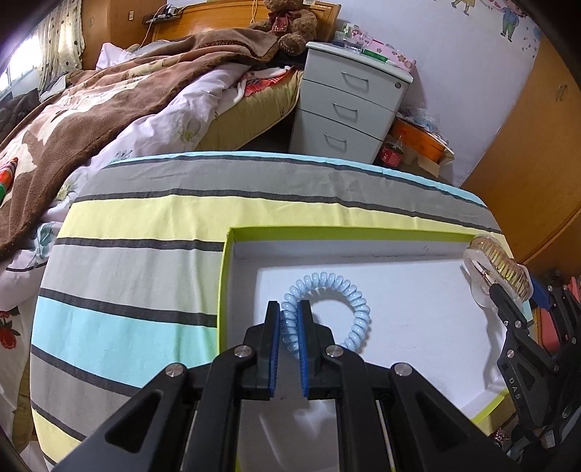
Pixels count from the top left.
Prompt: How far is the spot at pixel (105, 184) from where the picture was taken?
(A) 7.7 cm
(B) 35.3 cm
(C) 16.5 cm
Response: C

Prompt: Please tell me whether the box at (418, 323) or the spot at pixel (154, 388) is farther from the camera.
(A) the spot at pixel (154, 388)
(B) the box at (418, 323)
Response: B

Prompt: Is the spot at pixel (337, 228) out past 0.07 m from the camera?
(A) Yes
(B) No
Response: A

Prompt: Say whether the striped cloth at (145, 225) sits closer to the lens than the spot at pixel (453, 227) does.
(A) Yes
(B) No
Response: A

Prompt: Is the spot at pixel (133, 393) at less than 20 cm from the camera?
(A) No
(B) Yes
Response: B

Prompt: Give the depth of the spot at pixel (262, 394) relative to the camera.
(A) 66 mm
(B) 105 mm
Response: A

